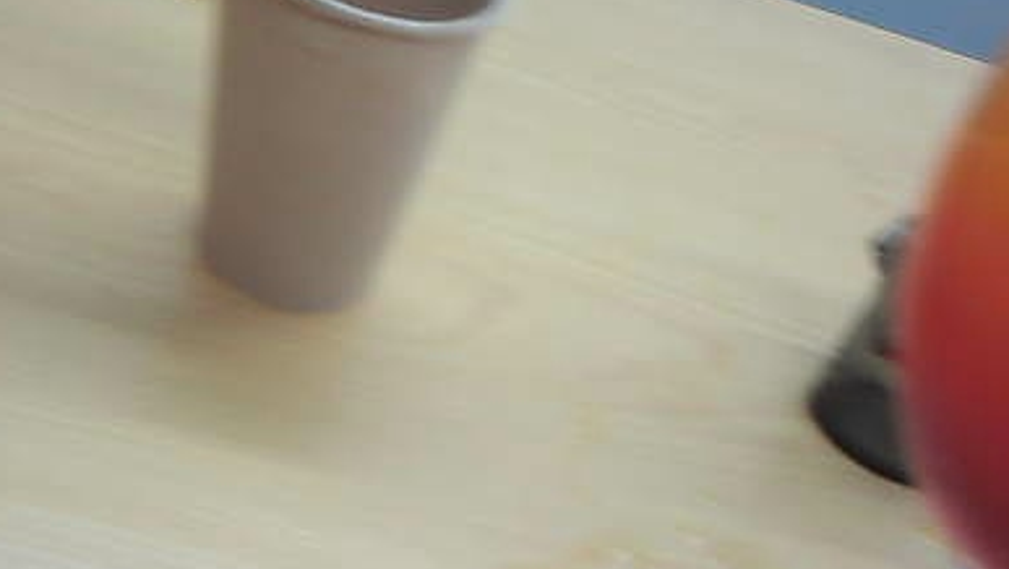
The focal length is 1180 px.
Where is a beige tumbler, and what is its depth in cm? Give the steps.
Pixel: (340, 61)
Edge pixels: (217, 50), (426, 150)
Apparent size = √((426 − 217)² + (150 − 50)²) = 232 px
True size ≈ 5.7 cm
Distance from the camera = focal length × true size ÷ apparent size = 1180 × 5.7 ÷ 232 = 29.0 cm
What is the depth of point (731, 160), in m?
0.491
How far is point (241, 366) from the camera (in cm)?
30.6
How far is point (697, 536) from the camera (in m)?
0.307
